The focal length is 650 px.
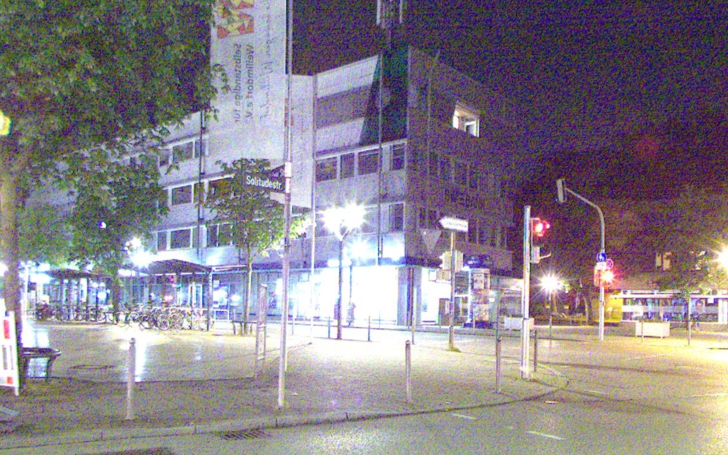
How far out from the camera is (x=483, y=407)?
29.1ft

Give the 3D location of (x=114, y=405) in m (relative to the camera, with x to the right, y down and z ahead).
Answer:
(-3.07, 2.10, 7.66)

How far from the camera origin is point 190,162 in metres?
52.8

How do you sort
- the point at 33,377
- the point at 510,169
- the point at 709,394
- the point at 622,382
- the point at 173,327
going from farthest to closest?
the point at 510,169 → the point at 173,327 → the point at 622,382 → the point at 709,394 → the point at 33,377

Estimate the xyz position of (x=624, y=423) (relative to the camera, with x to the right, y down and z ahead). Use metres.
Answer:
(3.19, 2.31, 7.82)

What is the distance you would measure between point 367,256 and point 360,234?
5.18 feet

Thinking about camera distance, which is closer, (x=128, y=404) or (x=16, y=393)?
(x=128, y=404)

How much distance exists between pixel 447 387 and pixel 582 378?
3.75 meters

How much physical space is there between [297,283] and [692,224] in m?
27.5

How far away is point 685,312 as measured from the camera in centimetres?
4581

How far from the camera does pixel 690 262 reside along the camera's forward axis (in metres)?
46.9

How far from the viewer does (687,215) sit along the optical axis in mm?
44098

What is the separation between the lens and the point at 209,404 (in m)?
8.12

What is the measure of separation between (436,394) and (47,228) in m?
33.4

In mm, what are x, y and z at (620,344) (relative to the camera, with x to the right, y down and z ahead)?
(9202, 4063, 23299)

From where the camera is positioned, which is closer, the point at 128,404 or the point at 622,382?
the point at 128,404

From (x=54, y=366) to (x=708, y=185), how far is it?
54.3 meters

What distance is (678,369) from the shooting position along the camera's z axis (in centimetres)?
1536

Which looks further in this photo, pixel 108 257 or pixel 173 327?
pixel 108 257

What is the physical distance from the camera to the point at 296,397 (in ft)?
29.2

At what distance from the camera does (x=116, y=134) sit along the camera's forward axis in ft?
32.1

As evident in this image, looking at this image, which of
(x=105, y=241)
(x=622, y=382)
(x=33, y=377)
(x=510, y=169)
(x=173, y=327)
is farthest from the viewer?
(x=510, y=169)

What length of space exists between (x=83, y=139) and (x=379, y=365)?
6.98 metres
